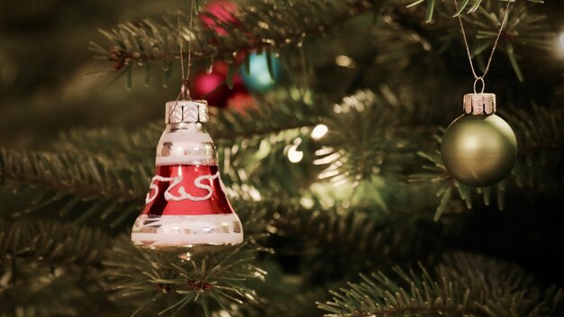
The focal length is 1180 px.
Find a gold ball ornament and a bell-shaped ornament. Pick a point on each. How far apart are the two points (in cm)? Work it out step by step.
Gold ball ornament: at (479, 144), depth ≈ 49.7 cm
Bell-shaped ornament: at (186, 188), depth ≈ 50.6 cm
Gap across the image ≈ 12.6 cm
Depth gap = 50.6 - 49.7 = 0.9 cm
Distance = √(gap across the image² + depth gap²) = √(12.6² + 0.9²) = 12.6 cm
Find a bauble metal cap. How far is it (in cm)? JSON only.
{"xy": [186, 112], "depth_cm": 51.3}
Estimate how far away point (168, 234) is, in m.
0.49
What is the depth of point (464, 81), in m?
0.66
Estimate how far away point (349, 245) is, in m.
0.63
